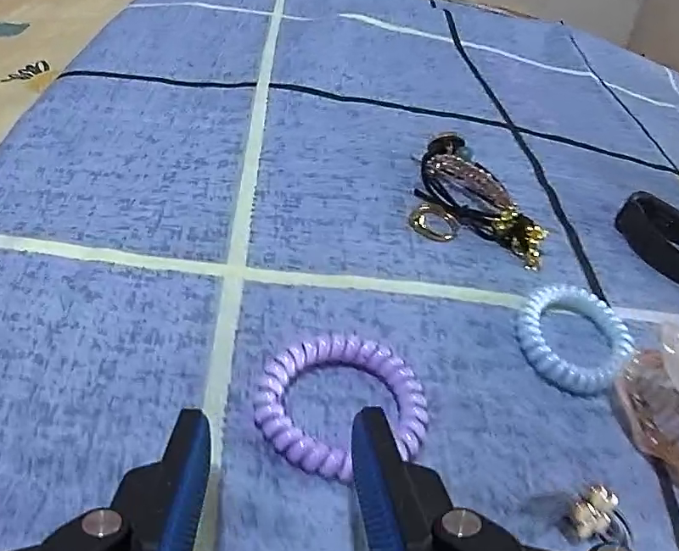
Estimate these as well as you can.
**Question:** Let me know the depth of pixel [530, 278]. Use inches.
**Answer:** Approximately 8.6 inches.

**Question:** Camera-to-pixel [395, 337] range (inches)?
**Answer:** I'd estimate 7.2 inches.

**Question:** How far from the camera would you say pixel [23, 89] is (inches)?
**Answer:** 29.2 inches or so.

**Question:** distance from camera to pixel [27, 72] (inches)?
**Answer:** That's 31.0 inches.

